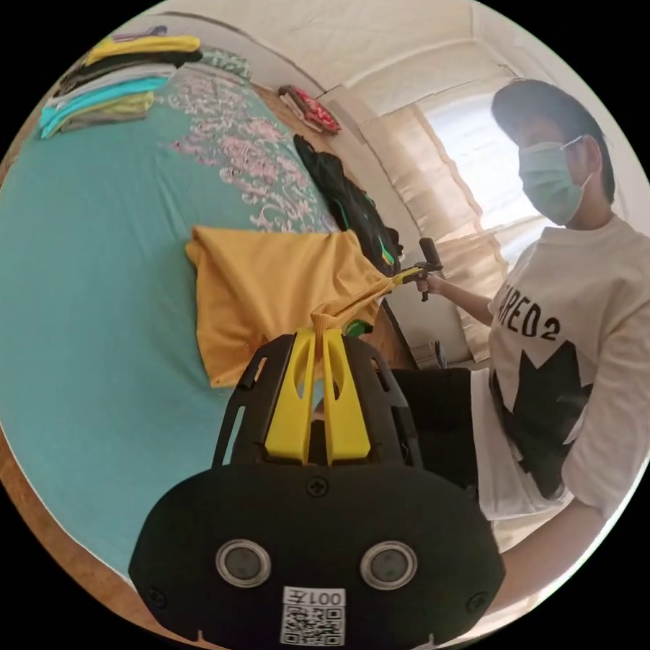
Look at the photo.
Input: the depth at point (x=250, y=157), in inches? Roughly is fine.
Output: It's 16 inches away.
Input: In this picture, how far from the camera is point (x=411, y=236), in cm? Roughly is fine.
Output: Somewhere near 157 centimeters.
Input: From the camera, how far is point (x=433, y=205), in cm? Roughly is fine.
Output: Its depth is about 140 centimeters.
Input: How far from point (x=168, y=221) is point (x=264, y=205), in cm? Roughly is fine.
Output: My estimate is 23 centimeters.
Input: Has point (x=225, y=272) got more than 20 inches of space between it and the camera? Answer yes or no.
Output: no
